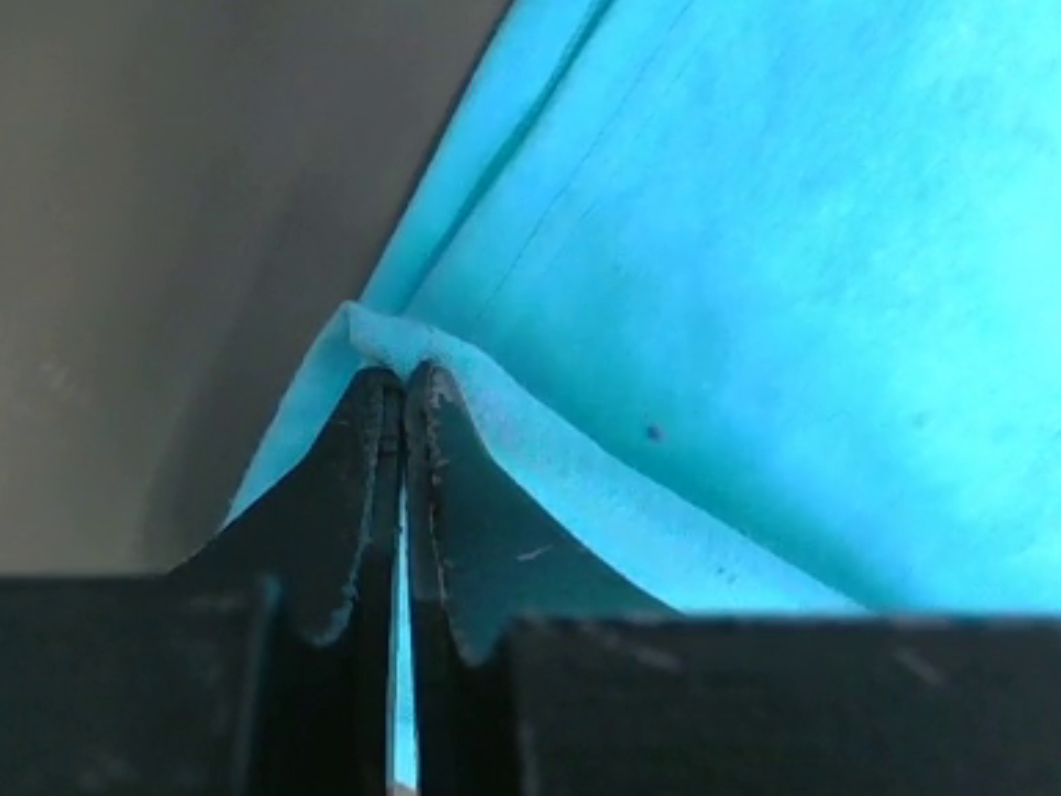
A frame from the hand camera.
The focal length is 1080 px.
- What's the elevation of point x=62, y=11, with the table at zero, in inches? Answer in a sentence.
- Its height is 0.0 inches.
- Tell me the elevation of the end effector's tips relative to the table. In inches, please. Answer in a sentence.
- The drop is 1.3 inches.
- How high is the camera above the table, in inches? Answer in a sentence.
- It's 7.0 inches up.
